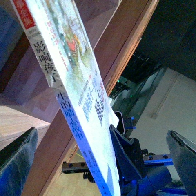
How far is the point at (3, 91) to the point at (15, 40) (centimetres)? 25.8
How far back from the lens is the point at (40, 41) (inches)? 3.3
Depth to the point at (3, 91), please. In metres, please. 0.769
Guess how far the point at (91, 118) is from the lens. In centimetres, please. 13.5
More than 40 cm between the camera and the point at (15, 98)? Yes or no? Yes
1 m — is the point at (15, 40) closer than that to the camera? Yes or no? Yes
